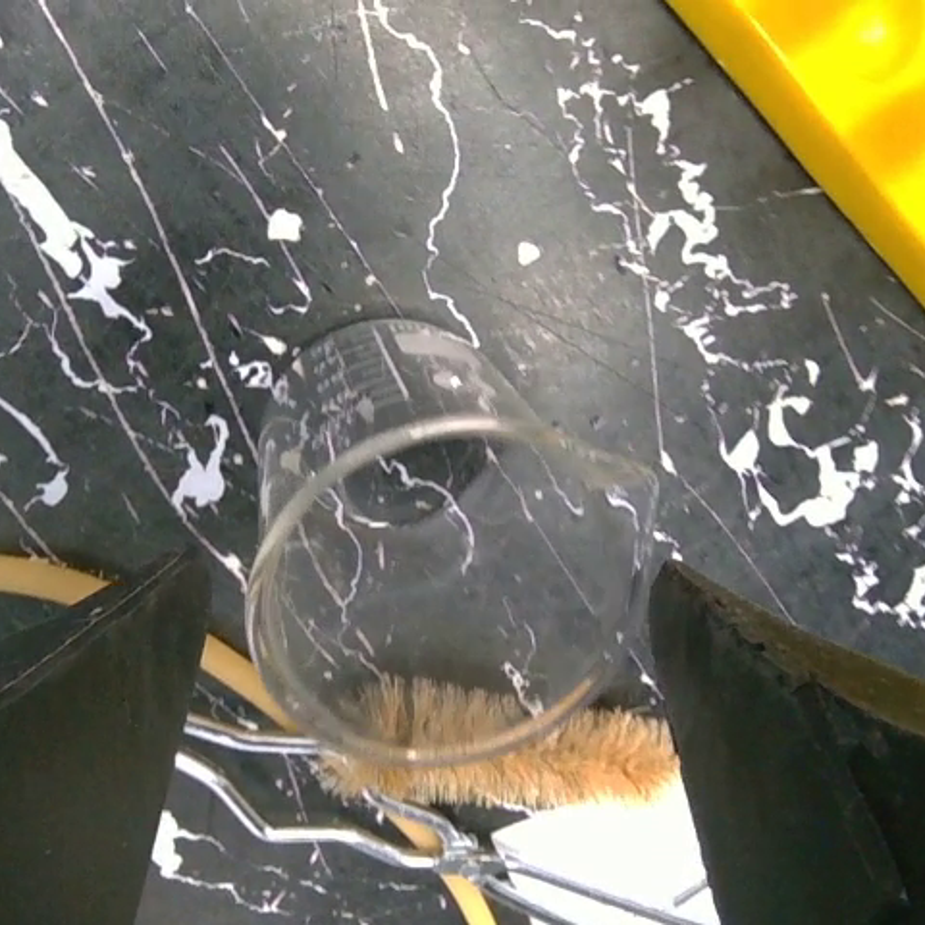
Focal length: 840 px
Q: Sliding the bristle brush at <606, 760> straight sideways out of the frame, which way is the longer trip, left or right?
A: Left.
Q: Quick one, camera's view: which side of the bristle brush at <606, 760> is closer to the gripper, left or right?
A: Left.
